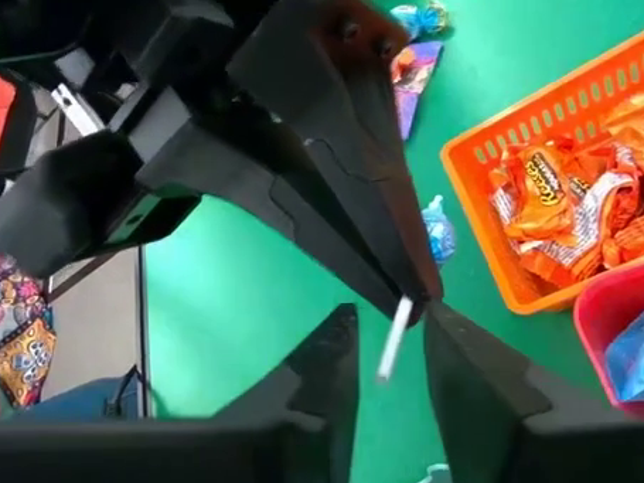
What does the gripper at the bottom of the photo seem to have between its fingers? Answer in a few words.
A thin white stick
Tell me: the orange basket seen at column 521, row 281 or the point at column 254, row 118, which is nearer the camera?
the point at column 254, row 118
i need the depth for the point at column 177, row 189
In meters, please.
0.129 meters
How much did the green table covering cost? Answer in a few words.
Can't tell from the photo
I want to know how far the point at column 145, row 427 is from the point at column 101, row 78. In meters, please.
0.115 meters
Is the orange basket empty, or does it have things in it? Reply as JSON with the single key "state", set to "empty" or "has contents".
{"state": "has contents"}
Checking: how far is the point at column 159, row 310 from my camera right now in meters?
0.458 meters
